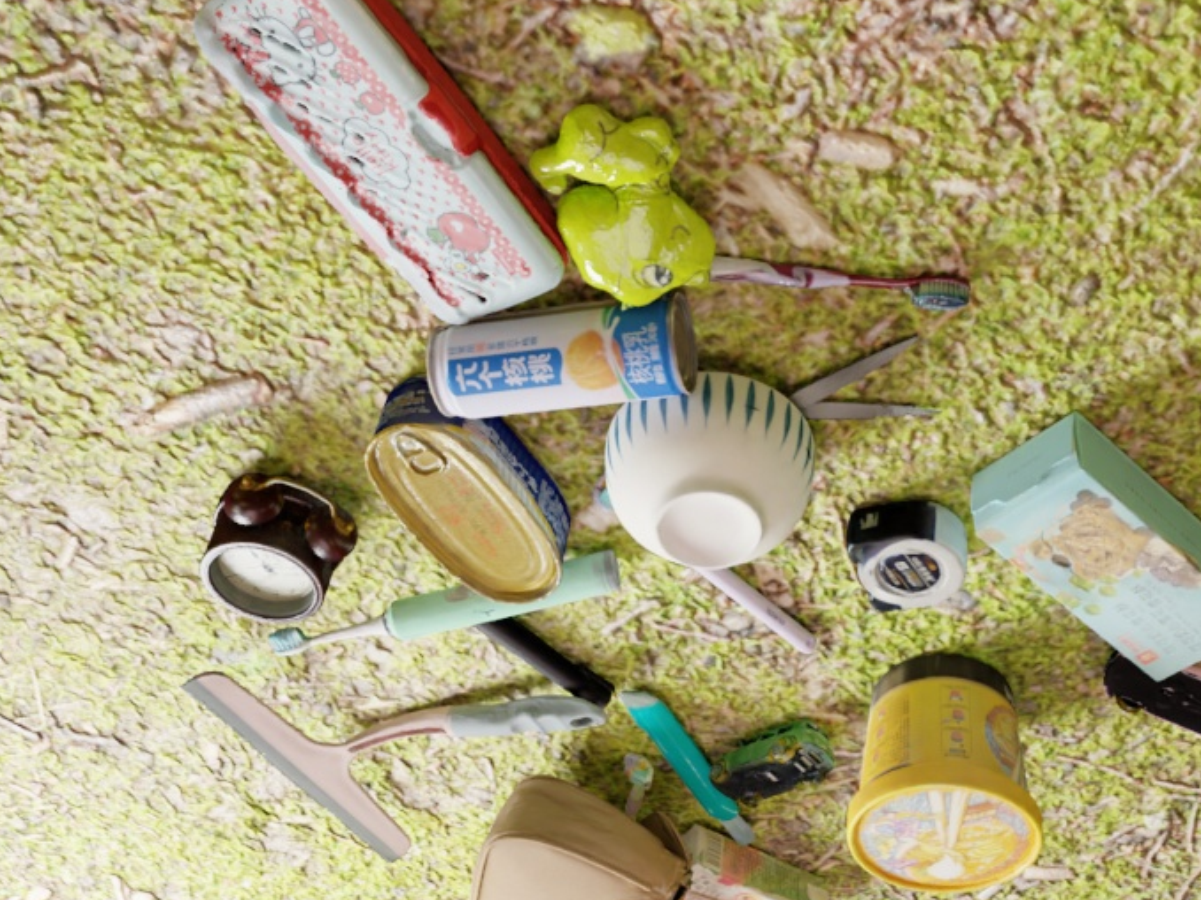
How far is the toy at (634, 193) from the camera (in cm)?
79.1
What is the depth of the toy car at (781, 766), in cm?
110.3
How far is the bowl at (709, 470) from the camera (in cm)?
88.2
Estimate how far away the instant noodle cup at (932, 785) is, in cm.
102.7
